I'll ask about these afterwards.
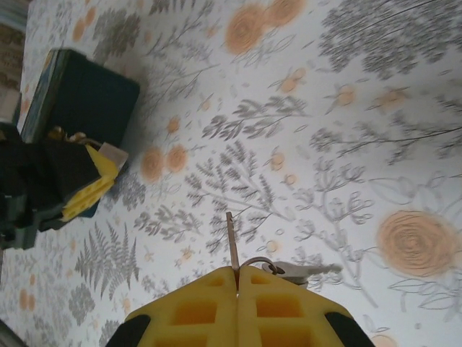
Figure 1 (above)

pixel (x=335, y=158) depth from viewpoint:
20 centimetres
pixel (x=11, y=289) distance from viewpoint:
56 centimetres
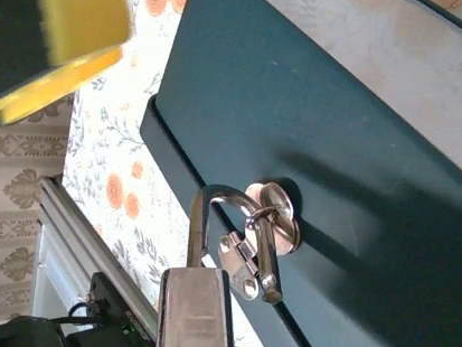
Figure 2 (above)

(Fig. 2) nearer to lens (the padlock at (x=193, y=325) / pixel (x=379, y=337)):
the padlock at (x=193, y=325)
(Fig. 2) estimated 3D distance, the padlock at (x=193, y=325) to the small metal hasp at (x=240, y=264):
4 centimetres
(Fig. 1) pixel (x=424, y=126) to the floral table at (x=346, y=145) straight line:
5 centimetres
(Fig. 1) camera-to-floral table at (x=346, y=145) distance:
20 centimetres
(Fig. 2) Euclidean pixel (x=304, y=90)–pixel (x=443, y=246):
5 centimetres
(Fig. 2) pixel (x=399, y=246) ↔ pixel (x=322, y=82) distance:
4 centimetres
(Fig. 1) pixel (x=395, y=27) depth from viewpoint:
18 centimetres
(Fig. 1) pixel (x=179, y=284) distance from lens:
28 centimetres
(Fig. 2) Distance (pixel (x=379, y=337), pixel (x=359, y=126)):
5 centimetres
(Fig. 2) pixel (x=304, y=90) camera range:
12 centimetres
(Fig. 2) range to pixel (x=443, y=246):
10 centimetres
